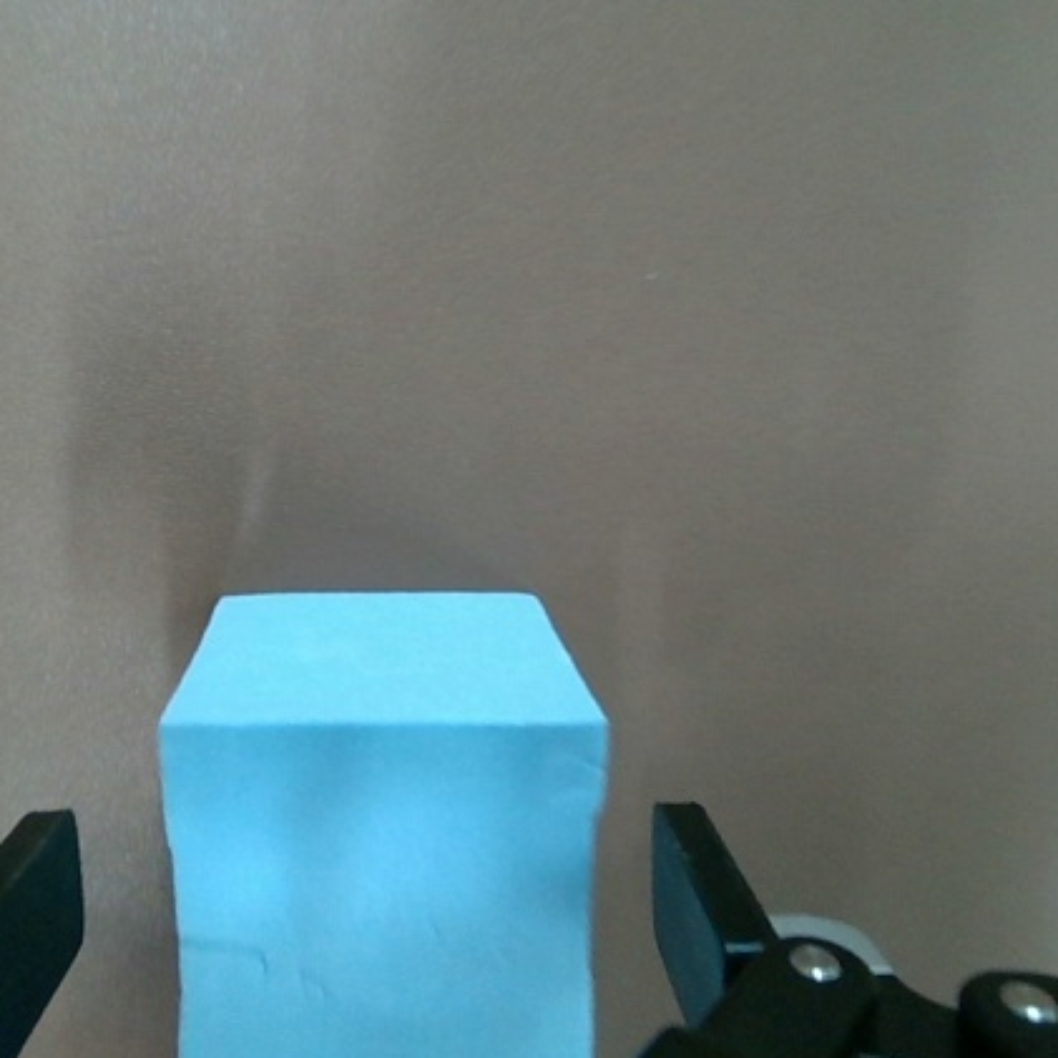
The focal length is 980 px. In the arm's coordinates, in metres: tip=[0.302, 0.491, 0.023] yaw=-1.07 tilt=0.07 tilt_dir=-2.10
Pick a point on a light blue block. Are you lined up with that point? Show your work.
Light blue block: at (383, 760)
Going straight down, the gripper lands at: (366, 822)
Gap right in the picture ≈ 0.003 m
Gap up in the picture ≈ 0.029 m
Picture right, in the arm's axes = (cos(yaw), sin(yaw)) = (cos(-1.07), sin(-1.07)) = (0.480, -0.877)
Picture up, in the arm's axes = (-sin(yaw), cos(yaw)) = (0.877, 0.480)
Move = gap right · picture right + gap up · picture up = 0.003 · (0.480, -0.877) + 0.029 · (0.877, 0.480) = (0.027, 0.011) m
New position = tip + move = (0.302, 0.491) + (0.027, 0.011) = (0.329, 0.502) m
Length of the move = √(0.027² + 0.011²) = 0.029 m
Lined up (within 0.02 m)? 0.029 ≥ 0.02, so no
